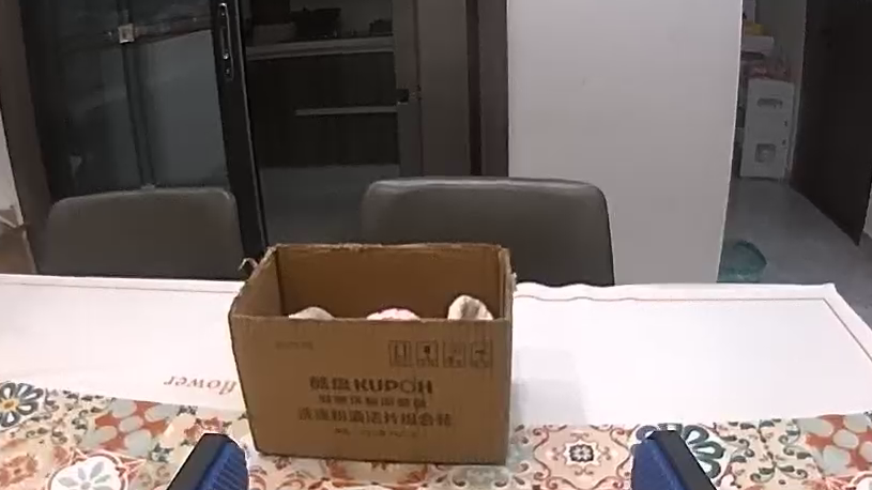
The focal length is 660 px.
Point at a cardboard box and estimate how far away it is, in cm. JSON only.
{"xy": [348, 385], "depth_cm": 53.5}
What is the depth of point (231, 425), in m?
0.625
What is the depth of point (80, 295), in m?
0.896
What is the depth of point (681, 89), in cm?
152.6
